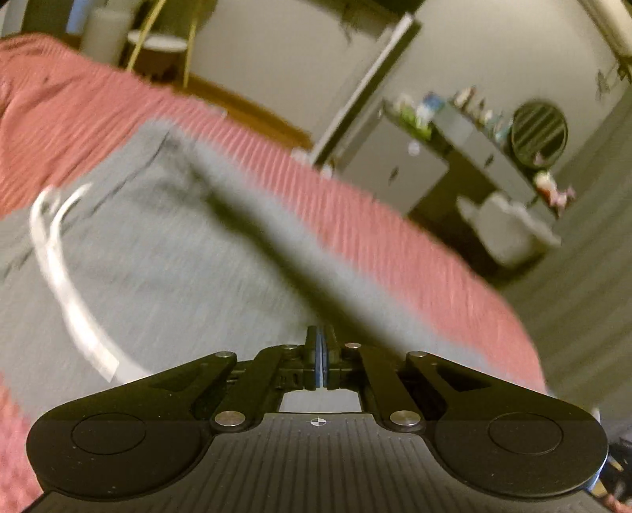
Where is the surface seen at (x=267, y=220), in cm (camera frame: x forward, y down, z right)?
(32.7, -4.0, -5.3)

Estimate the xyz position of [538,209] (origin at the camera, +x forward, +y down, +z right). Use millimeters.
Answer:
(1329, -282, 1274)

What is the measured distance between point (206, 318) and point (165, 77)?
6.469 feet

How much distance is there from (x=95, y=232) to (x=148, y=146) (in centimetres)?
14.0

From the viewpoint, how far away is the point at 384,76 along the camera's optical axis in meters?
1.239

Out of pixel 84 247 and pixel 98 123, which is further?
pixel 98 123

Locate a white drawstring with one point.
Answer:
(58, 257)

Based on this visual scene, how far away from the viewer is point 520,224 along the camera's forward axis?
1140 millimetres

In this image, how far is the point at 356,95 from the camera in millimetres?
1325

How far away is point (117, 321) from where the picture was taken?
0.182 metres

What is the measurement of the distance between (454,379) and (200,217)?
28.0cm

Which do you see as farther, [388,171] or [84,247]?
[388,171]

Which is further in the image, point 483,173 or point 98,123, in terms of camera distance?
point 483,173

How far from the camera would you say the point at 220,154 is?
0.335m

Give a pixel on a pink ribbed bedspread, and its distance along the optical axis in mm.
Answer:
[356,221], 466 mm

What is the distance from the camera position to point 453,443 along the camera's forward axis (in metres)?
0.048

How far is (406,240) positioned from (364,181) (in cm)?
98.1

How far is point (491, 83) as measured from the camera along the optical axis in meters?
1.261

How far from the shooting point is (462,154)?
1.266 meters
